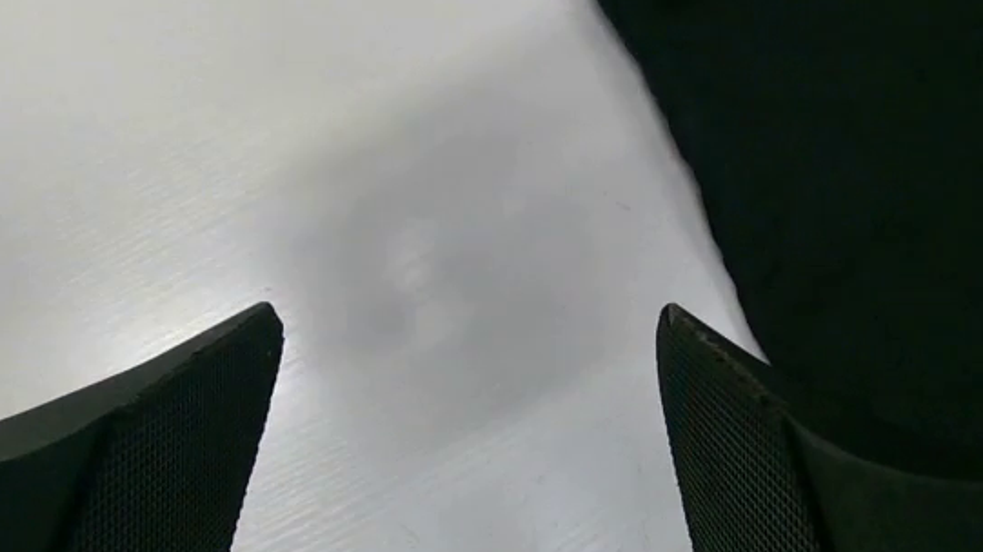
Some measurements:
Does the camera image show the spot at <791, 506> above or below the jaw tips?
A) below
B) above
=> A)
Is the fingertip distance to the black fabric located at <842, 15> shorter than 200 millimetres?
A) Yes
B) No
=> B)
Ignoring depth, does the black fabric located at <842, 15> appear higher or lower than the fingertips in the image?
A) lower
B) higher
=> B)
